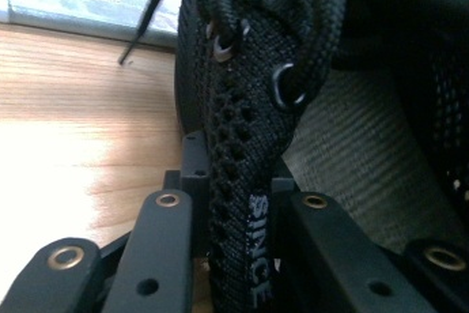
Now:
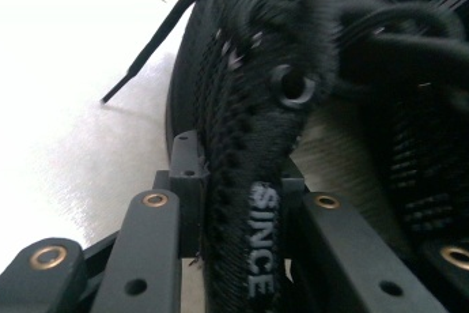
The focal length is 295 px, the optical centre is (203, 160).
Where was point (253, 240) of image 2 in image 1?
moved
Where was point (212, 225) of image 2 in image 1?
on the gripper
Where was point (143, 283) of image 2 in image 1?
on the gripper
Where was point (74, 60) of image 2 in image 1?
out of view
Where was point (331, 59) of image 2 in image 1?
on the gripper
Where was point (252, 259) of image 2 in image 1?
moved
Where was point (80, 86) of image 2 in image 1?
out of view
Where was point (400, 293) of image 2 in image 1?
on the gripper
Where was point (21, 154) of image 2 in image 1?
out of view
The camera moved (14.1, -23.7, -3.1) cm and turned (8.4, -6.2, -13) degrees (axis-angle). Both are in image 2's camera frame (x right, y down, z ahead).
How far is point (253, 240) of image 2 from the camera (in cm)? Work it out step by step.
In image 1: it moved, so can't triangulate
Estimated depth ≈ 7.1 cm
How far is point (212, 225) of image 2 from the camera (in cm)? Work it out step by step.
In image 1: it moves with the camera, so can't triangulate
Estimated depth ≈ 7.8 cm
